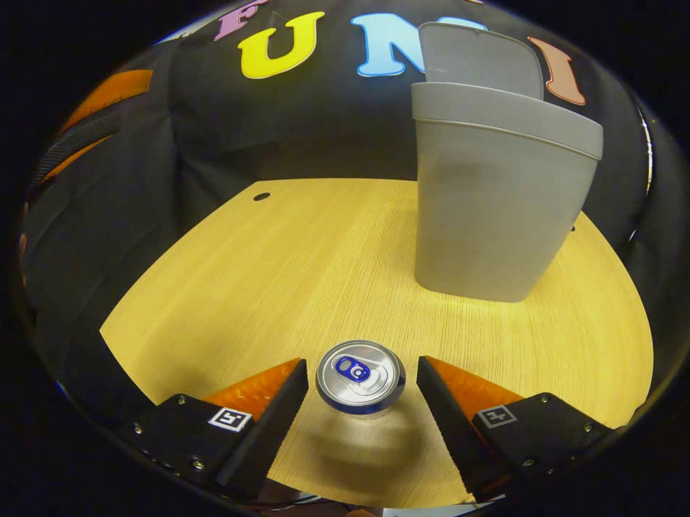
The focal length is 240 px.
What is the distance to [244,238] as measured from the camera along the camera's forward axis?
429 millimetres

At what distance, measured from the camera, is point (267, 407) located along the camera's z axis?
8.1cm

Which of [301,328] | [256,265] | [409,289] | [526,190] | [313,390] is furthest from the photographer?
[256,265]

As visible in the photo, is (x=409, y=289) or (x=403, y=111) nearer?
(x=409, y=289)

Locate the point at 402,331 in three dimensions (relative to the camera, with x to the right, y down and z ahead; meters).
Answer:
(0.064, 0.094, 0.241)

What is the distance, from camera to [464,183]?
0.167 meters

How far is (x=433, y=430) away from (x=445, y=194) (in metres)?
0.254

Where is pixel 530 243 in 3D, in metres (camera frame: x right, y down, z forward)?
(0.188, -0.019, 0.176)

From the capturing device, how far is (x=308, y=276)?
1.070 feet

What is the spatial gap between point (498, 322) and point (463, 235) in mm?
137

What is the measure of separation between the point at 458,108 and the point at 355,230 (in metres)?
0.296

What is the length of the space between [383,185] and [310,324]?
0.424m

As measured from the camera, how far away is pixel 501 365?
18.1cm

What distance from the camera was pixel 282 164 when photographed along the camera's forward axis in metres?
0.649

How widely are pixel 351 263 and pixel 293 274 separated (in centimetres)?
8.8

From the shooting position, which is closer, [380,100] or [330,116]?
[380,100]

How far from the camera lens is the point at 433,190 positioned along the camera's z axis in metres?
0.189

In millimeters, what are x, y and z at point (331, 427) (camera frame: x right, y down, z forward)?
(-17, 184, 162)

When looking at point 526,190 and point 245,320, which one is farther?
point 245,320

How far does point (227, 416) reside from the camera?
0.202 feet

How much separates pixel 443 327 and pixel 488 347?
6.3 cm

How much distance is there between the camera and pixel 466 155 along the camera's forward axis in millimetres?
148

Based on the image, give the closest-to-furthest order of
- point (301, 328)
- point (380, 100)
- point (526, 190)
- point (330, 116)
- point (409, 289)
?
point (526, 190)
point (301, 328)
point (409, 289)
point (380, 100)
point (330, 116)
